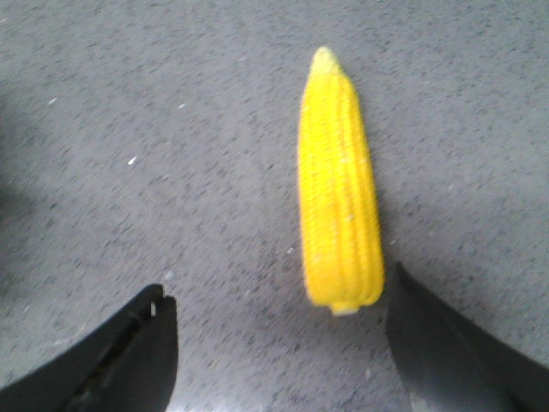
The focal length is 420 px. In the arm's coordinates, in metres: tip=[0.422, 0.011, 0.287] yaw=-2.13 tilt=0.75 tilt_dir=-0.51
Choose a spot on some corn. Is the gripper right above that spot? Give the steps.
Corn: at (340, 221)
Spot straight below the gripper: (293, 345)
Gap right in the image: about 0.030 m
Gap up in the image: about 0.066 m
Image right, in the arm's axes = (cos(yaw), sin(yaw)) = (cos(-2.13), sin(-2.13)) = (-0.531, -0.848)
Image up, in the arm's axes = (-sin(yaw), cos(yaw)) = (0.848, -0.531)
Move = gap right * image right + gap up * image up = 0.030 * (-0.531, -0.848) + 0.066 * (0.848, -0.531) = (0.040, -0.060) m
Goal = tip + move = (0.422, 0.011) + (0.040, -0.060) = (0.462, -0.049) m
Length of the move = sqrt(0.040^2 + (-0.060)^2) = 0.072 m
Lined up (within 0.02 m)? 0.072 >= 0.02, so no
